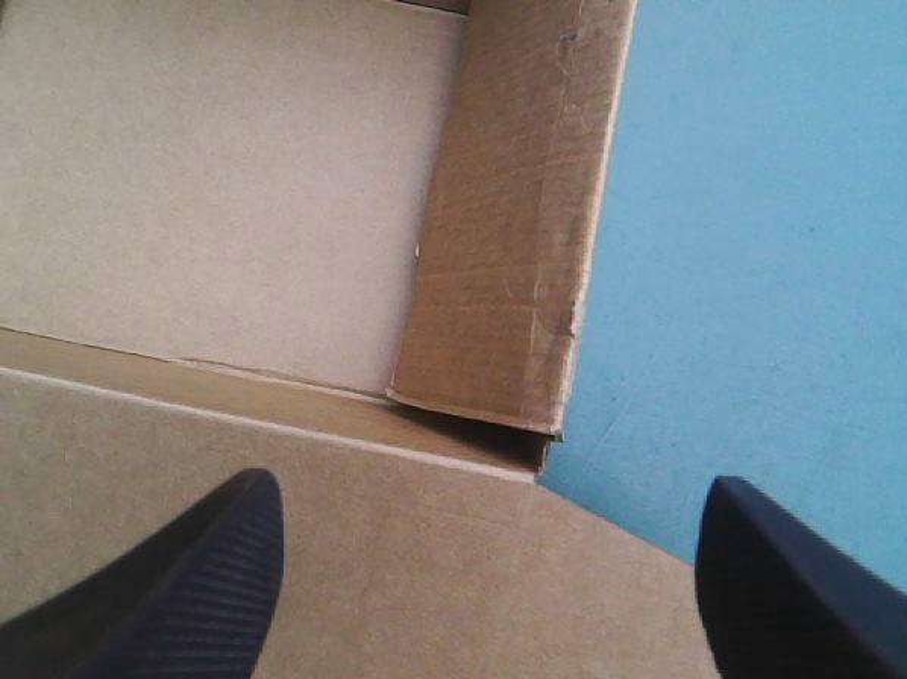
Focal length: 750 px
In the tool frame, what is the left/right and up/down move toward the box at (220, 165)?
left 11.4 cm, up 2.4 cm
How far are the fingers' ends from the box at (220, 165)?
approx 25.1 cm
